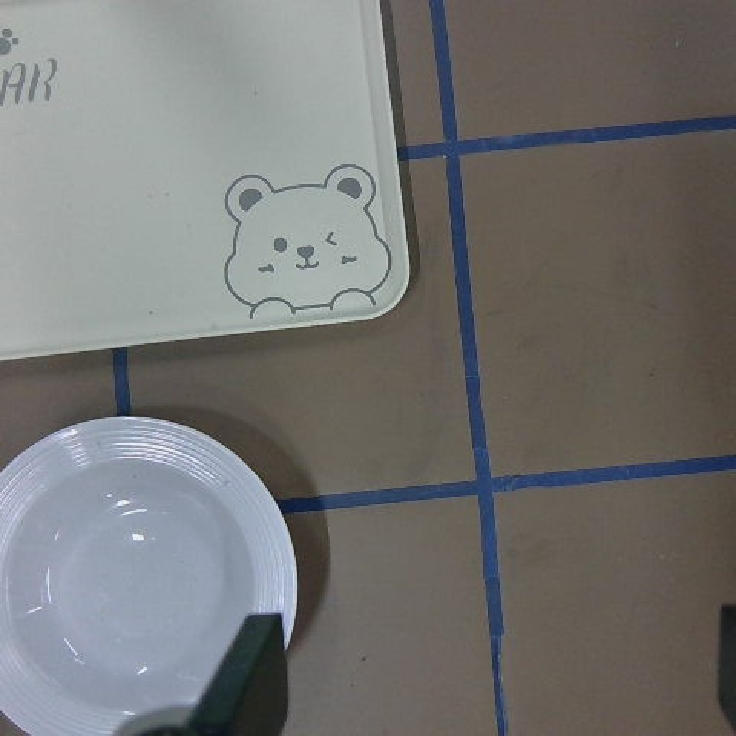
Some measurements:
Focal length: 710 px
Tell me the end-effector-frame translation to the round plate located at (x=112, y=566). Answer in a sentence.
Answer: In the tool frame, the offset from the fingertips to the round plate located at (x=112, y=566) is 24.0 cm left, 11.4 cm down and 31.6 cm forward.
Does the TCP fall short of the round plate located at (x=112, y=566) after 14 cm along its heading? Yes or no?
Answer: Yes.
